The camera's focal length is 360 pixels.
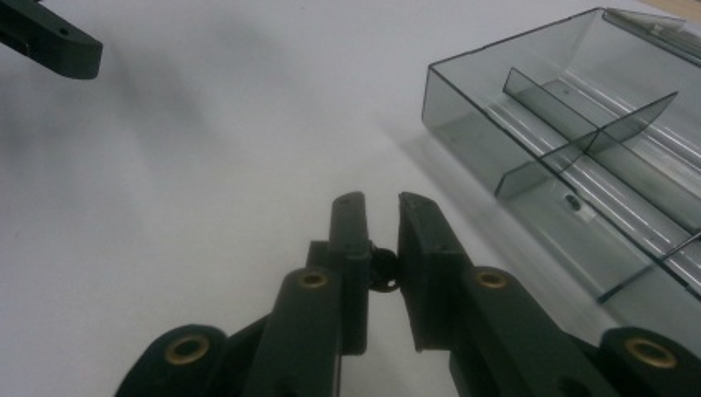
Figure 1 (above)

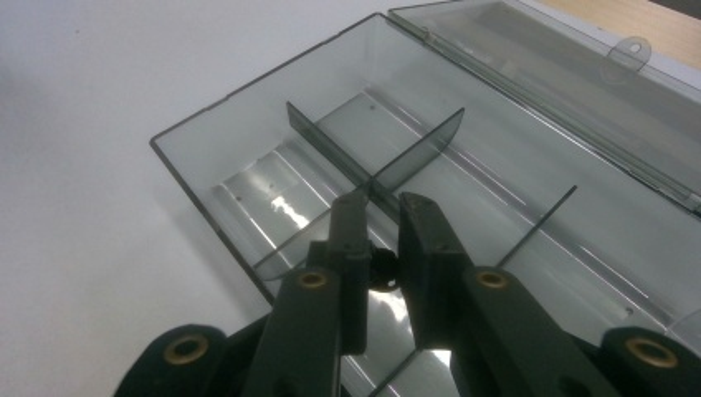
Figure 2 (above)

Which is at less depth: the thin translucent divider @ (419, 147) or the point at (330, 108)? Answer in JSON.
{"estimate": "thin translucent divider @ (419, 147)"}
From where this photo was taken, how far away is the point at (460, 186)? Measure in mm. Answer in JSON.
{"estimate_mm": 176}
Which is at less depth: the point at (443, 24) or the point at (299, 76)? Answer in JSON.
{"estimate": "point at (299, 76)"}
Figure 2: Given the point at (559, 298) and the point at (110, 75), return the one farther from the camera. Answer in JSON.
{"estimate": "point at (110, 75)"}
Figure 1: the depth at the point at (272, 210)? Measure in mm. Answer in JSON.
{"estimate_mm": 182}
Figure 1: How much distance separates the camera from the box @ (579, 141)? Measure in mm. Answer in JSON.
{"estimate_mm": 174}
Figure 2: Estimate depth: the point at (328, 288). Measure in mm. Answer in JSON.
{"estimate_mm": 67}
